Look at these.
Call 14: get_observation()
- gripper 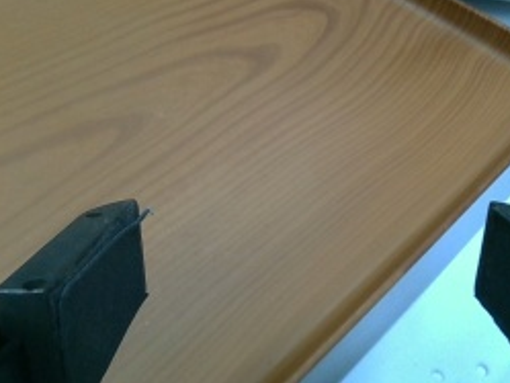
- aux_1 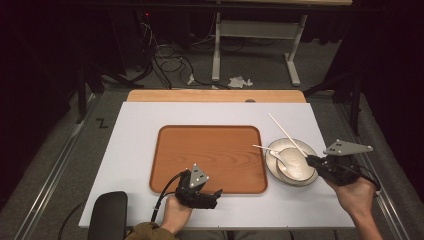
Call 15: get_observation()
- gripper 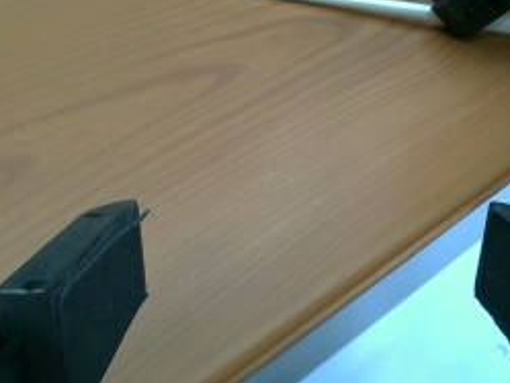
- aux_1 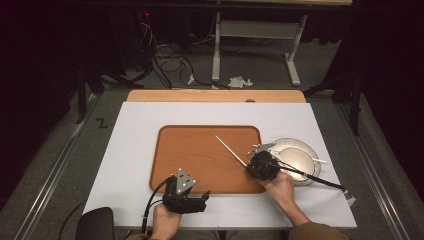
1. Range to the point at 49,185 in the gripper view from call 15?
17.6 cm
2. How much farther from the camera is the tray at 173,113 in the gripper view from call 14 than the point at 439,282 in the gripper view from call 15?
3.9 cm
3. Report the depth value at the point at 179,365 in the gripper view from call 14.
13.5 cm
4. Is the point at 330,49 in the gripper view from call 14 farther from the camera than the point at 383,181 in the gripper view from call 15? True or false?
true
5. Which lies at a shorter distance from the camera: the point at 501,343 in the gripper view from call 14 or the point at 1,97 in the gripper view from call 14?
the point at 501,343 in the gripper view from call 14
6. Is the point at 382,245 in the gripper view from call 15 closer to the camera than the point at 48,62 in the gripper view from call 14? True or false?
true
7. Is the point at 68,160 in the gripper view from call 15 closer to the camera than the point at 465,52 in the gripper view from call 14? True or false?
true
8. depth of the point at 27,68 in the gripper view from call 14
20.8 cm
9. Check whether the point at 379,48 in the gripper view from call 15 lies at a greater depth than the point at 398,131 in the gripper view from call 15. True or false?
true
